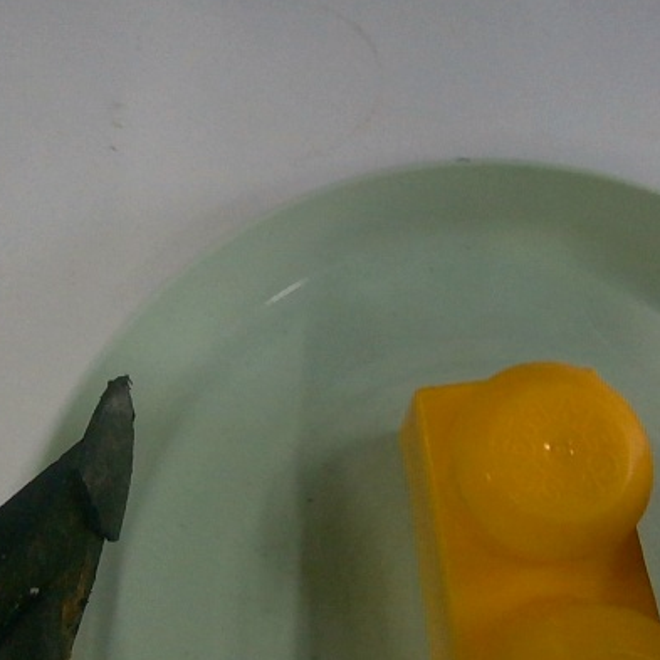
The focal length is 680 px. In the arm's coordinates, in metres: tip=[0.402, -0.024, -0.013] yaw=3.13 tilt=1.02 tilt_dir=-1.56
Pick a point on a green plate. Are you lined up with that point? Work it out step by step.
Green plate: pixel (296, 343)
Going straight down, the gripper lands at: (400, 456)
Offset right in the image ~ -0.020 m
Offset up in the image ~ 0.036 m
Image right, in the arm's axes = (cos(yaw), sin(yaw)) = (cos(3.13), sin(3.13)) = (-1.000, 0.012)
Image up, in the arm's axes = (-sin(yaw), cos(yaw)) = (-0.012, -1.000)
Move = offset right * image right + offset up * image up = -0.020 * (-1.000, 0.012) + 0.036 * (-0.012, -1.000) = (0.020, -0.036) m
New position = tip + move = (0.402, -0.024) + (0.020, -0.036) = (0.422, -0.060) m
Length of the move = sqrt(0.020**2 + (-0.036)**2) = 0.041 m
Lined up (within 0.02 m)? 0.041 >= 0.02, so no
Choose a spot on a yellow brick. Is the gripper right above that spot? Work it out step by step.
Yellow brick: pixel (546, 526)
Going straight down, the gripper lands at: (400, 456)
Offset right in the image ~ 0.017 m
Offset up in the image ~ -0.013 m
Image right, in the arm's axes = (cos(yaw), sin(yaw)) = (cos(3.13), sin(3.13)) = (-1.000, 0.012)
Image up, in the arm's axes = (-sin(yaw), cos(yaw)) = (-0.012, -1.000)
Move = offset right * image right + offset up * image up = 0.017 * (-1.000, 0.012) + (-0.013) * (-0.012, -1.000) = (-0.017, 0.013) m
New position = tip + move = (0.402, -0.024) + (-0.017, 0.013) = (0.385, -0.011) m
Length of the move = sqrt((-0.017)**2 + 0.013**2) = 0.021 m
Lined up (within 0.02 m)? 0.021 >= 0.02, so no
